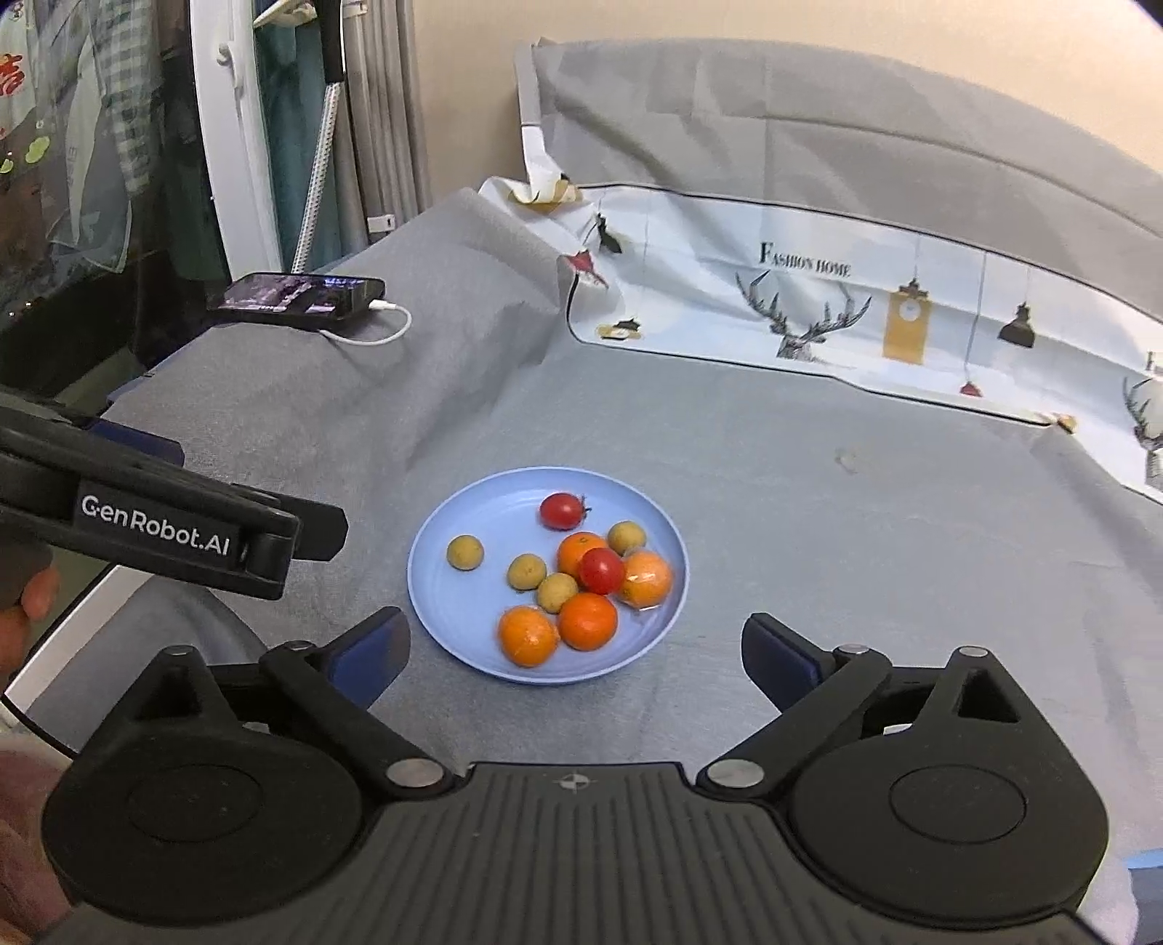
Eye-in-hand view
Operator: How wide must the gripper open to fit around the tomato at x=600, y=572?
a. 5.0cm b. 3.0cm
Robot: b
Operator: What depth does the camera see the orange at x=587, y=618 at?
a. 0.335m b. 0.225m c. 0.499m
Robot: a
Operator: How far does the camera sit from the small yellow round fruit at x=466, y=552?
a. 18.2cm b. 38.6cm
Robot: b
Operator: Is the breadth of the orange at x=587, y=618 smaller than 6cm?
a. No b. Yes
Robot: b
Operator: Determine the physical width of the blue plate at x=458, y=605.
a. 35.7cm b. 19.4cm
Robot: b
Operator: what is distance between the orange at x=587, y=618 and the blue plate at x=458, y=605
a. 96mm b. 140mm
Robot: a
